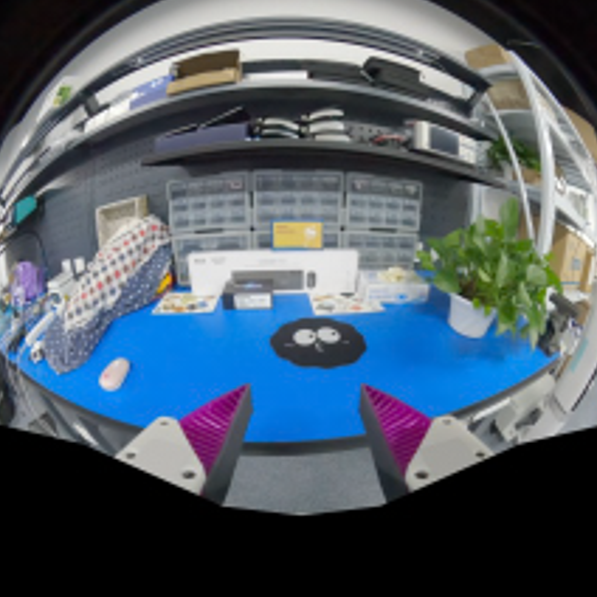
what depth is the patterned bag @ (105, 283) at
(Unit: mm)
576 mm
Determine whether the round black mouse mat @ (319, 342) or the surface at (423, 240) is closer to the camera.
The round black mouse mat @ (319, 342)
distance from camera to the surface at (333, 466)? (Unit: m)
0.986 m
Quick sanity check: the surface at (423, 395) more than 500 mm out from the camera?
Nope
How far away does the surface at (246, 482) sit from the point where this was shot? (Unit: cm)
88.8 cm
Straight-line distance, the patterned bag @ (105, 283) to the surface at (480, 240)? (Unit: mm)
1028 mm
